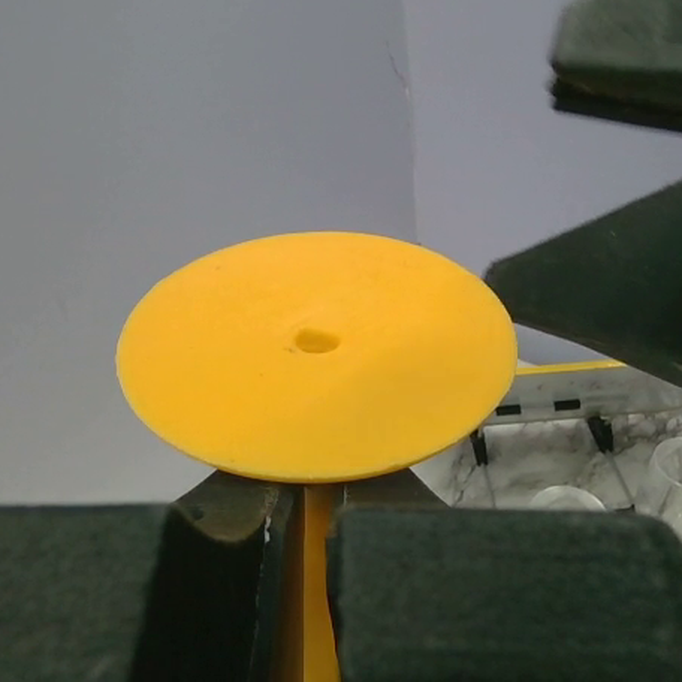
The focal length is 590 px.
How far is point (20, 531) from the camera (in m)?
0.03
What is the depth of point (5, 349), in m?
0.48
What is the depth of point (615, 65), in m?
0.07
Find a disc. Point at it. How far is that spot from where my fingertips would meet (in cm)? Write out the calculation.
Where the fingertips would meet: at (328, 404), depth ≈ 14.9 cm
Disc: at (328, 356), depth ≈ 10.9 cm
Ahead = object depth - fingertip depth = 10.9 - 14.9 = -4.0 cm
Right of the fingertips ≈ 0.2 cm
Down from the fingertips ≈ -1.4 cm
Total distance = sqrt(ahead^2 + right^2 + down^2) = sqrt((-4.0)^2 + 0.2^2 + (-1.4)^2) = 4.2 cm
